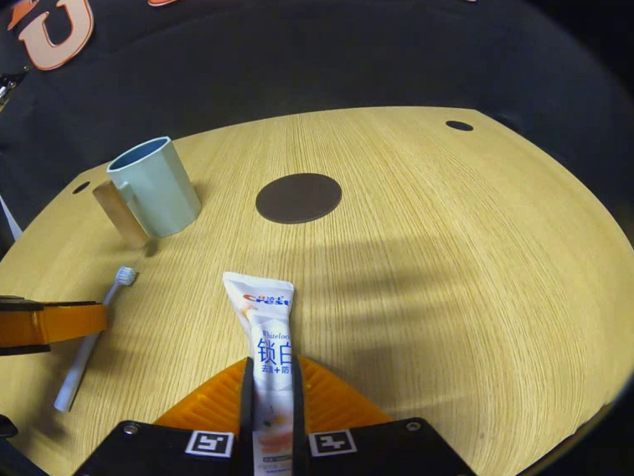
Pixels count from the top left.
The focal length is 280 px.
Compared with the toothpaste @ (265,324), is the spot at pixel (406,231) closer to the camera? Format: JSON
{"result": false}
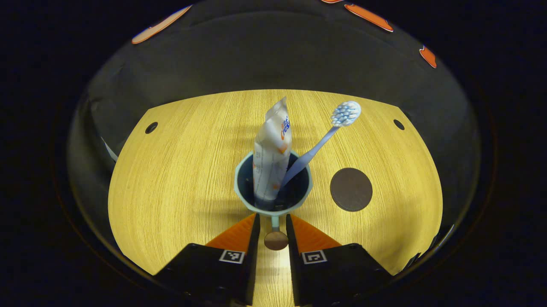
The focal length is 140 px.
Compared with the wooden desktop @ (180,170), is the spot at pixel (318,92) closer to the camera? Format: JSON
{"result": false}
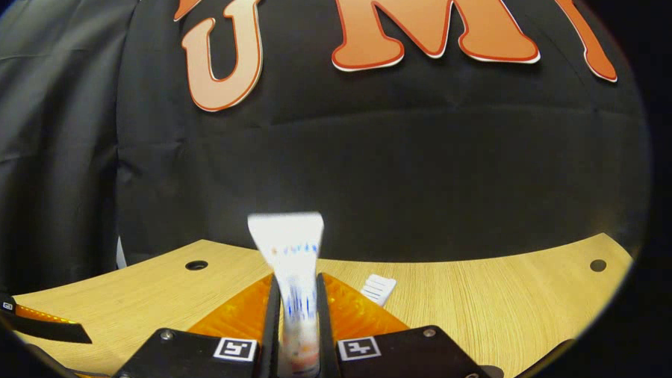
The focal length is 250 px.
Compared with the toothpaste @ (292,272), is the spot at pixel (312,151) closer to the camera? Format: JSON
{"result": false}
